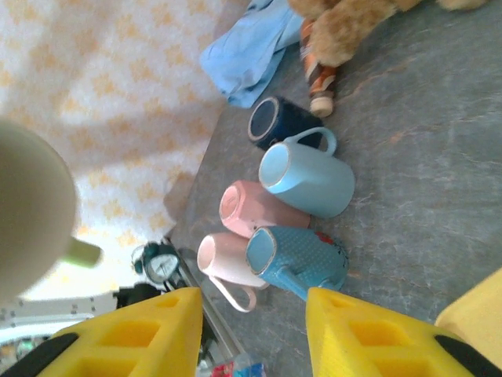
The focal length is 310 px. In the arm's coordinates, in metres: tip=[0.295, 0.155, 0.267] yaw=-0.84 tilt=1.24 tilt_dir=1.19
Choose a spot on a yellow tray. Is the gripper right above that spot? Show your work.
Yellow tray: pixel (473, 317)
Going straight down, the gripper lands: right of the picture
Offset right in the picture ≈ -0.026 m
Offset up in the picture ≈ 0.021 m
Picture right, in the arm's axes = (cos(yaw), sin(yaw)) = (cos(-0.84), sin(-0.84)) = (0.667, -0.745)
Picture up, in the arm's axes = (-sin(yaw), cos(yaw)) = (0.745, 0.667)
Move = offset right * picture right + offset up * picture up = -0.026 * (0.667, -0.745) + 0.021 * (0.745, 0.667) = (-0.002, 0.033) m
New position = tip + move = (0.295, 0.155) + (-0.002, 0.033) = (0.293, 0.188) m
Distance to move = sqrt((-0.002)^2 + 0.033^2) = 0.033 m
Lined up (within 0.02 m)? 0.033 >= 0.02, so no
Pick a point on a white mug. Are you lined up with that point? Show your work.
White mug: pixel (222, 250)
Going straight down, the gripper lands: right of the picture
Offset right in the picture ≈ -0.272 m
Offset up in the picture ≈ 0.128 m
Picture right, in the arm's axes = (cos(yaw), sin(yaw)) = (cos(-0.84), sin(-0.84)) = (0.667, -0.745)
Picture up, in the arm's axes = (-sin(yaw), cos(yaw)) = (0.745, 0.667)
Move = offset right * picture right + offset up * picture up = -0.272 * (0.667, -0.745) + 0.128 * (0.745, 0.667) = (-0.086, 0.288) m
New position = tip + move = (0.295, 0.155) + (-0.086, 0.288) = (0.209, 0.443) m
Distance to move = sqrt((-0.086)^2 + 0.288^2) = 0.301 m
Lined up (within 0.02 m)? 0.301 >= 0.02, so no
